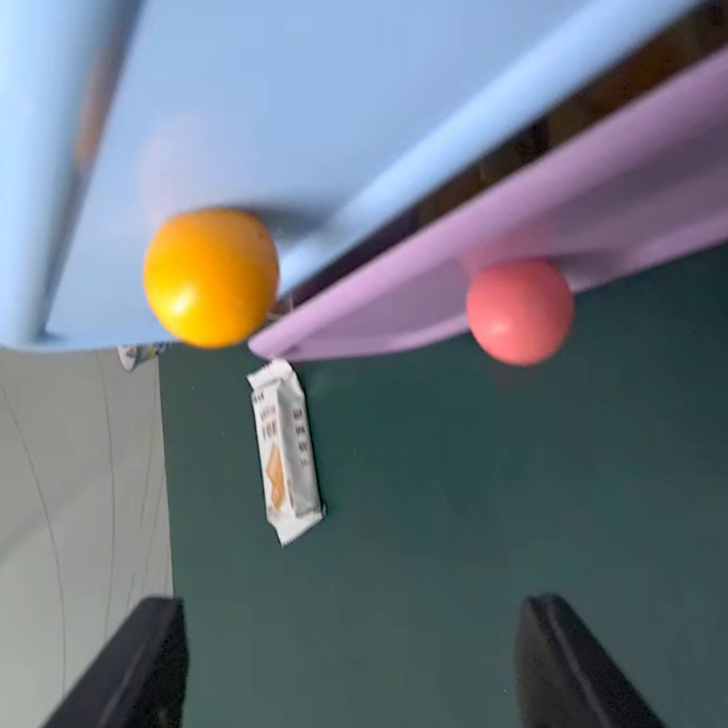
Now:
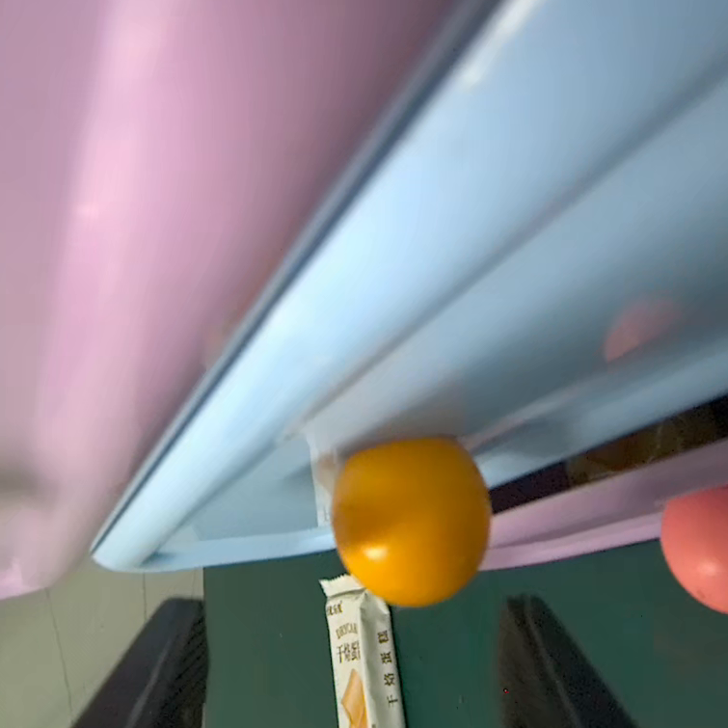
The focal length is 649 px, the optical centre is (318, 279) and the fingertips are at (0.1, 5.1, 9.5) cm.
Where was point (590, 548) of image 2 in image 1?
[442, 334]
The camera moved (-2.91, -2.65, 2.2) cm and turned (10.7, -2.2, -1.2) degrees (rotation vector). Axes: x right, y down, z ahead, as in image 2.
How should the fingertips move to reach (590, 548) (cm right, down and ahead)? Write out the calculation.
In image 1: (442, 334)
Lens distortion: small, but non-square pixels can throw off triangulation
Depth by eye ≈ 19.7 cm
Right of the camera ≈ 8.2 cm
Down from the camera ≈ 7.6 cm
From the fingertips = (right, down, depth) − fingertips = (8.2, 7.6, 19.7) − (0.1, 5.1, 9.5) = (8.1, 2.5, 10.2) cm
Is that point where the fingertips would close? no
